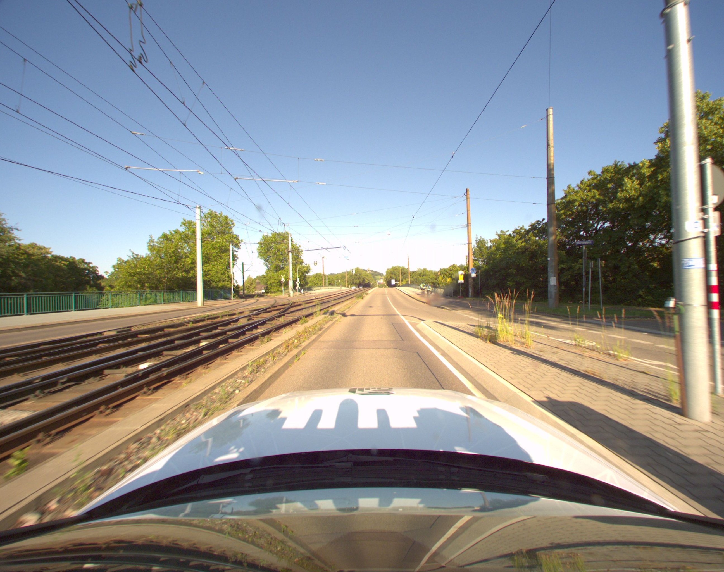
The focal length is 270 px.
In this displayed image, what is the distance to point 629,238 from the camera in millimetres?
20878

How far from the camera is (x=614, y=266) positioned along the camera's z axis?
18.7 m

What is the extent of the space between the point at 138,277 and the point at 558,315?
109 feet

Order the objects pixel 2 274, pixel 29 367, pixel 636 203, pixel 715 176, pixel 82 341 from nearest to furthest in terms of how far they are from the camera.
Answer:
1. pixel 715 176
2. pixel 29 367
3. pixel 82 341
4. pixel 636 203
5. pixel 2 274

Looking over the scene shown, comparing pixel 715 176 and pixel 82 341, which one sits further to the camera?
pixel 82 341

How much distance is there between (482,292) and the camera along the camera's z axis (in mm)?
27315

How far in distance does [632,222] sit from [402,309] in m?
14.7

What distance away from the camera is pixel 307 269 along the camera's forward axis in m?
66.2

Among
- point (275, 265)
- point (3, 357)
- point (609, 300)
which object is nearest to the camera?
point (3, 357)

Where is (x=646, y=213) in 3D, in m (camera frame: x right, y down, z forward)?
(16.30, -4.09, 15.81)

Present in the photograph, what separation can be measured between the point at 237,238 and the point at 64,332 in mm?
40275

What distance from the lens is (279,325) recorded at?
11.3 metres

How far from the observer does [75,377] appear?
4.31 meters

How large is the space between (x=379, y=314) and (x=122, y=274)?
24.0 m

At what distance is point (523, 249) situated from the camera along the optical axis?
71.9 feet

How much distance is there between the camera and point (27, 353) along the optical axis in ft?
20.3

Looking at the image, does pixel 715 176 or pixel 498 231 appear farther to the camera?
pixel 498 231

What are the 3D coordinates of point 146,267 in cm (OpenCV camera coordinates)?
(-1976, -149, 2425)

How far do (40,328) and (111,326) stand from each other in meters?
2.56

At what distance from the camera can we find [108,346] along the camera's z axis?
263 inches

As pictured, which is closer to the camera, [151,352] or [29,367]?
[29,367]

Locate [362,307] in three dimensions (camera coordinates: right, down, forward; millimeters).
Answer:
(-310, 1776, 20785)

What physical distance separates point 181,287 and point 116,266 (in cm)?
678
